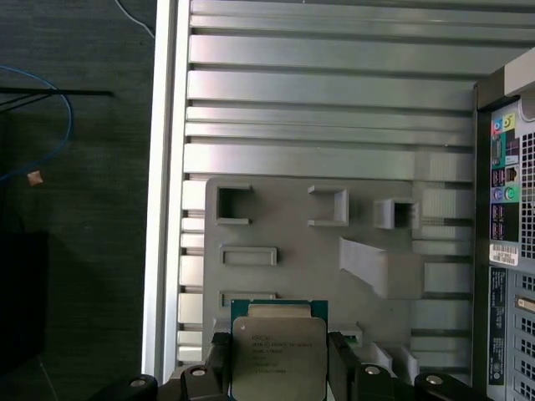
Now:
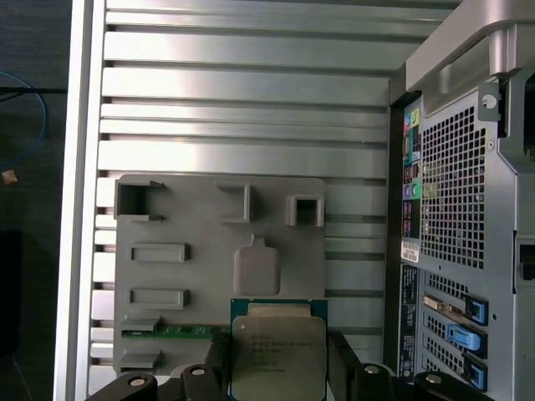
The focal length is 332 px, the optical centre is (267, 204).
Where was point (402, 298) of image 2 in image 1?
[491, 301]
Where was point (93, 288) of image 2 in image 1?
[179, 291]
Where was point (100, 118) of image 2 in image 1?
[185, 120]
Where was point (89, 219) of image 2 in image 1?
[175, 222]
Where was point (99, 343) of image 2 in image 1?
[186, 347]
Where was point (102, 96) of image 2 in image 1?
[187, 99]
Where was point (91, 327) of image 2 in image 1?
[178, 331]
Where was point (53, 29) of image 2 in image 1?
[79, 31]
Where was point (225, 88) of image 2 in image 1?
[310, 91]
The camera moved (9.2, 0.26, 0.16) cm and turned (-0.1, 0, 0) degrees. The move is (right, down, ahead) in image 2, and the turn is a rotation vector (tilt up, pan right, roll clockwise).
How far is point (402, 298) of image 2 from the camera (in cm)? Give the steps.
In image 1: (491, 301)
Lens distortion: small
Corrected for the turn = (491, 301) rotated by (0.1, 0, 0) degrees = (491, 300)
Shift in x = 491 - 402 = 89 px
Pixels from centre = 491 - 267 = 224 px
Depth = (focal length * move right - pixels from centre * move ahead) / shift = (332 * 9.2 - 224 * 0.16) / 89 = (3054.4 - 35.84) / 89 = 3018.56 / 89 = 33.9 cm
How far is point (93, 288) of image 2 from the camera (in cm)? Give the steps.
In image 1: (179, 291)
Lens distortion: small
Corrected for the turn = (179, 291) rotated by (0.1, 0, 0) degrees = (179, 290)
Shift in x = 179 - 93 = 86 px
Pixels from centre = 179 - 267 = -88 px
Depth = (focal length * move right - pixels from centre * move ahead) / shift = (332 * 9.2 - (-88) * 0.16) / 86 = (3054.4 - (-14.08)) / 86 = 3068.48 / 86 = 35.7 cm
